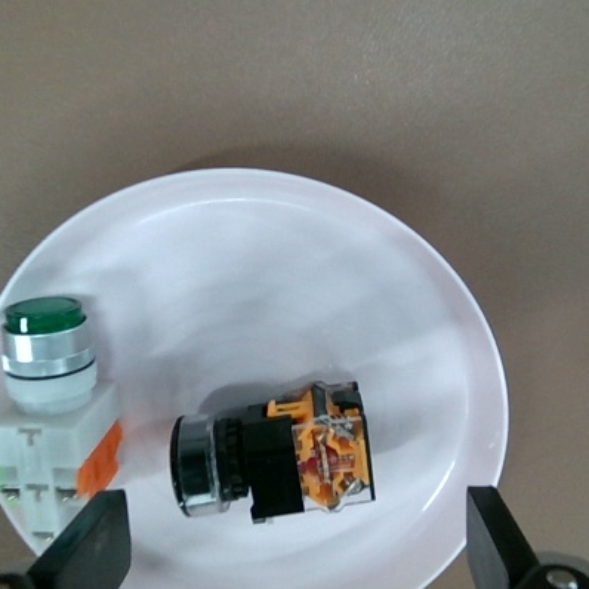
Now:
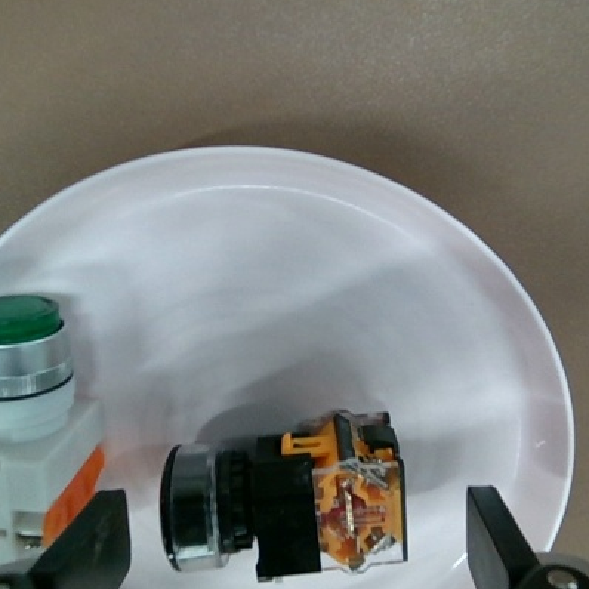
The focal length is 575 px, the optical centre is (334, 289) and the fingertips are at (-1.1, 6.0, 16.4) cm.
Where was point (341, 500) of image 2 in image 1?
[317, 451]
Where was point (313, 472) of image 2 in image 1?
[293, 428]
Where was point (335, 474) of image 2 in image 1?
[310, 428]
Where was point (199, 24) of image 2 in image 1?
[185, 72]
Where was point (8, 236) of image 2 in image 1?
[39, 248]
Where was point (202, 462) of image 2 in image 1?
[202, 427]
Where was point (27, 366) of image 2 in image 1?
[59, 351]
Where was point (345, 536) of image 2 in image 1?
[322, 481]
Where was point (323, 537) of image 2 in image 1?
[304, 483]
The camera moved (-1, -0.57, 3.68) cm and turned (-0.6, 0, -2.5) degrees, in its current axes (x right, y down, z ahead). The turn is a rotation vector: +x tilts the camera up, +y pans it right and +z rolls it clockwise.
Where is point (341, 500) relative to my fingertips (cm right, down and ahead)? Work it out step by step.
Match in image 1: (317, 451)
Lens distortion: small
With the camera's turn undone = (317, 451) rotated by (0.6, 0, 2.5) degrees = (310, 444)
Parallax in y = 444 − 500 = -56 px
Pixels from centre = 444 − 289 = 155 px
Depth = (focal length × move down − pixels from centre × move ahead) / parallax = (575 × (-0.57) − 155 × 3.68) / (-56) = (-327.75 − 570.4) / (-56) = -898.15 / (-56) = 16.0 cm
Right of the camera = (x − centre x) × depth / focal length = (341 − 334) × 16.0 / 575 = 0.2 cm
Down from the camera = (y − centre y) × depth / focal length = (500 − 289) × 16.0 / 575 = 5.9 cm
Offset = (right, down, depth) − fingertips = (0.2, 5.9, 16.0) − (-1.1, 6.0, 16.4) = (1.3, -0.1, -0.4) cm
Is that point where the fingertips would close? yes
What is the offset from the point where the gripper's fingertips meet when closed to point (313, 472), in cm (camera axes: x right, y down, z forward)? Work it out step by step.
Match in image 1: (293, 428)
Lens distortion: small
With the camera's turn undone = (293, 428) rotated by (0.6, 0, 2.5) degrees = (287, 420)
Parallax in y = 420 − 472 = -52 px
Pixels from centre = 420 − 289 = 131 px
Depth = (focal length × move down − pixels from centre × move ahead) / parallax = (575 × (-0.57) − 131 × 3.68) / (-52) = (-327.75 − 482.08) / (-52) = -809.83 / (-52) = 15.6 cm
Right of the camera = (x − centre x) × depth / focal length = (313 − 334) × 15.6 / 575 = -0.6 cm
Down from the camera = (y − centre y) × depth / focal length = (472 − 289) × 15.6 / 575 = 5.0 cm
Offset = (right, down, depth) − fingertips = (-0.6, 5.0, 15.6) − (-1.1, 6.0, 16.4) = (0.5, -1.0, -0.8) cm
Is that point where the fingertips would close? maybe
